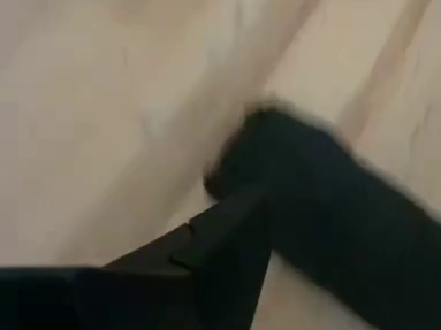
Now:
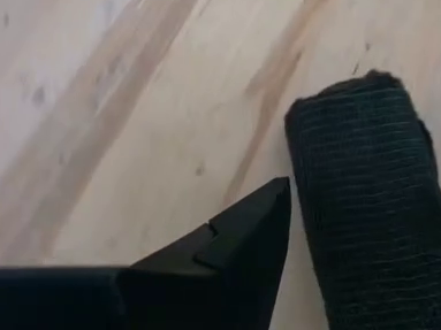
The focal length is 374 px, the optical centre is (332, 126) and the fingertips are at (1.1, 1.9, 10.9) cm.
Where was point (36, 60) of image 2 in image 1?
[144, 94]
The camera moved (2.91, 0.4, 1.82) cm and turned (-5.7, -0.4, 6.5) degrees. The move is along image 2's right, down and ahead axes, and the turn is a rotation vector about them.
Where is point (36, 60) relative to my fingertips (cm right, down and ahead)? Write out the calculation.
Same point in image 1: (144, 94)
Lens distortion: small
With the camera's turn undone = (144, 94) rotated by (5.7, 0.4, -6.5) degrees = (141, 78)
Parallax in x = 141 - 36 = 105 px
Pixels from centre = 141 - 332 = -191 px
Depth = (focal length · move right - pixels from centre · move ahead) / parallax = (374 · 2.91 - (-191) · 1.82) / 105 = (1088.34 - (-347.62)) / 105 = 1435.96 / 105 = 13.7 cm
Right of the camera ≈ -11.0 cm
Down from the camera ≈ -2.5 cm
From the fingertips = (right, down, depth) - fingertips = (-11.0, -2.5, 13.7) - (1.1, 1.9, 10.9) = (-12.1, -4.4, 2.8) cm
Between the fingers? no
